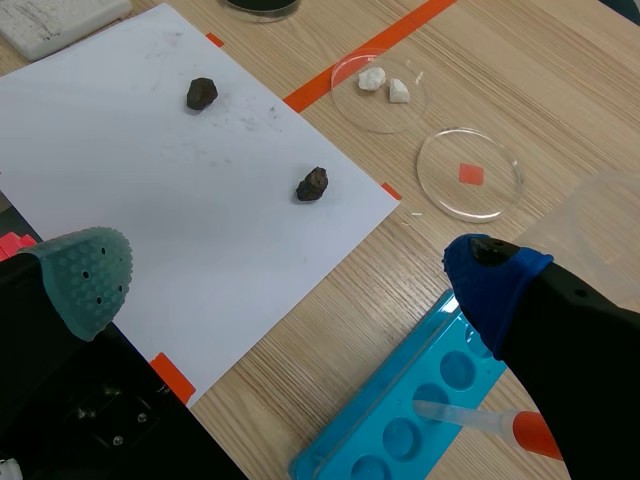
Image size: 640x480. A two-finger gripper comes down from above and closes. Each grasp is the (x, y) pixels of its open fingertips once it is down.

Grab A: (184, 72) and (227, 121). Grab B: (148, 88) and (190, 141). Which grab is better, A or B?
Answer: A

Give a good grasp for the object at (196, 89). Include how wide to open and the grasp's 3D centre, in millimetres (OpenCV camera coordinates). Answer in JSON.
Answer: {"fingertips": [[173, 103], [231, 95]], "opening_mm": 48, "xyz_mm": [-105, -118, 331]}

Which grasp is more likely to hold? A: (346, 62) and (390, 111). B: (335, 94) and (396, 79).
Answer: A

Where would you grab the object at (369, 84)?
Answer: [[356, 62], [387, 107]]

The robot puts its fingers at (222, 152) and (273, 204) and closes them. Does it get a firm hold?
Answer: No

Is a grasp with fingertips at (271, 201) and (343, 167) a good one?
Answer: Yes

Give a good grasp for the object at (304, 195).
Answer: [[297, 173], [330, 207]]

